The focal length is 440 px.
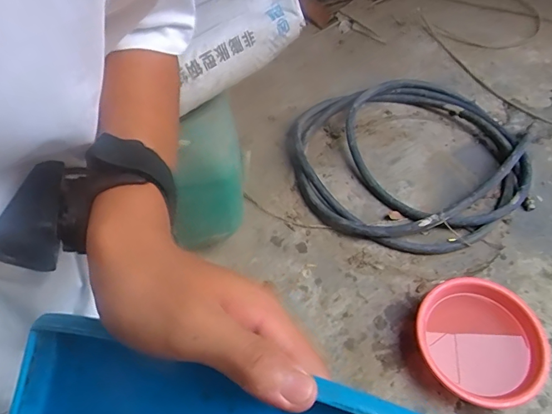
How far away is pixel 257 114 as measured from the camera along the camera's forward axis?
172.5 cm

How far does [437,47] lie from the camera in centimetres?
209.2

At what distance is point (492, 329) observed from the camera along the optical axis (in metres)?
1.277

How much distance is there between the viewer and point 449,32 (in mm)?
2218

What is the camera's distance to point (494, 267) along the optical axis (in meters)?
1.423

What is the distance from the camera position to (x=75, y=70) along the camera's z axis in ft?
0.718

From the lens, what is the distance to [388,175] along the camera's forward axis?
1.641 meters

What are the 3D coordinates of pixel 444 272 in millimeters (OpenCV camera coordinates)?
(566, 221, 1441)

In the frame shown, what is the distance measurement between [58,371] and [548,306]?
1.517m

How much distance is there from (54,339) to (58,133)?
118 mm

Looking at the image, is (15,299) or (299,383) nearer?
(299,383)

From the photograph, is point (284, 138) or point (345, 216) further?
point (284, 138)

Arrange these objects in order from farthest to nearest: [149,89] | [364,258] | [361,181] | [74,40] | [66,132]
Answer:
[361,181], [364,258], [149,89], [66,132], [74,40]

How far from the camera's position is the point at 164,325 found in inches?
6.85

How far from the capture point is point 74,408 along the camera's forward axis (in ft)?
0.830

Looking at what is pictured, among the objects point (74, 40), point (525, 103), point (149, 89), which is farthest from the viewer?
point (525, 103)

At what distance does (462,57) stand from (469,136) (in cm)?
59.4

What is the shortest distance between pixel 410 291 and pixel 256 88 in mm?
1019

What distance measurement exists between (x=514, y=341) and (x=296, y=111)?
113.5cm

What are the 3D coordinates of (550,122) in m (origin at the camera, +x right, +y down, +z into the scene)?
(1.291, -0.396, 1.993)

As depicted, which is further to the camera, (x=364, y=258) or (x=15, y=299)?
(x=364, y=258)

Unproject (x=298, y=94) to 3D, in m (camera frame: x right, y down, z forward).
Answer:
(0.101, -0.490, 1.904)

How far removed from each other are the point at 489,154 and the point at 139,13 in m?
1.762
